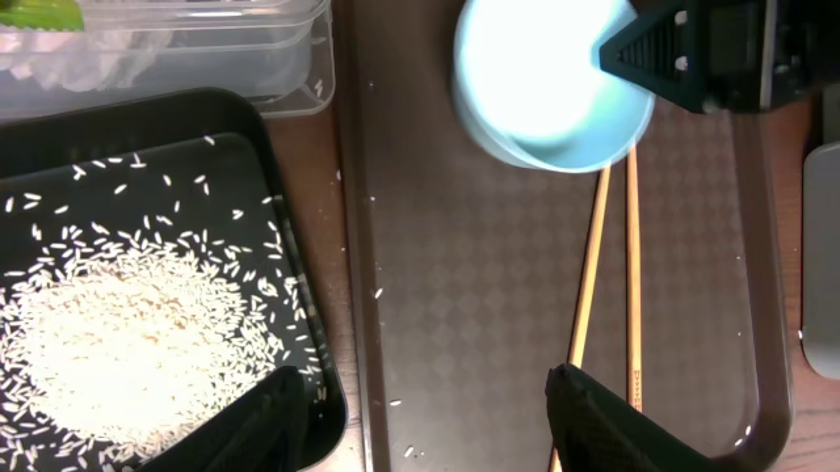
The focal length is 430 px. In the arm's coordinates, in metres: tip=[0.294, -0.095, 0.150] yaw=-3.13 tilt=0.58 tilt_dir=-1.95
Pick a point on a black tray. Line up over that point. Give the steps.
Black tray: at (159, 129)
Spot straight below the gripper: (355, 314)
Offset right in the picture ≈ -0.103 m
Offset up in the picture ≈ 0.097 m
Picture right, in the arm's axes = (cos(yaw), sin(yaw)) = (cos(-3.13), sin(-3.13)) = (-1.000, -0.012)
Picture up, in the arm's axes = (-sin(yaw), cos(yaw)) = (0.012, -1.000)
Move = offset right · picture right + offset up · picture up = -0.103 · (-1.000, -0.012) + 0.097 · (0.012, -1.000) = (0.104, -0.096) m
Target = tip + move = (0.294, -0.095) + (0.104, -0.096) = (0.398, -0.191) m
Distance to move = √(0.104² + (-0.096)²) = 0.142 m
Lined up already (within 0.02 m)? 0.142 ≥ 0.02, so no
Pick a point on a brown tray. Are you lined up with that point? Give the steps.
Brown tray: at (467, 224)
Spot straight below the gripper: (355, 314)
Offset right in the picture ≈ 0.068 m
Offset up in the picture ≈ 0.054 m
Picture right, in the arm's axes = (cos(yaw), sin(yaw)) = (cos(-3.13), sin(-3.13)) = (-1.000, -0.012)
Picture up, in the arm's axes = (-sin(yaw), cos(yaw)) = (0.012, -1.000)
Move = offset right · picture right + offset up · picture up = 0.068 · (-1.000, -0.012) + 0.054 · (0.012, -1.000) = (-0.067, -0.055) m
Target = tip + move = (0.294, -0.095) + (-0.067, -0.055) = (0.227, -0.150) m
Distance to move = √((-0.067)² + (-0.055)²) = 0.087 m
Lined up (within 0.02 m)? 0.087 ≥ 0.02, so no
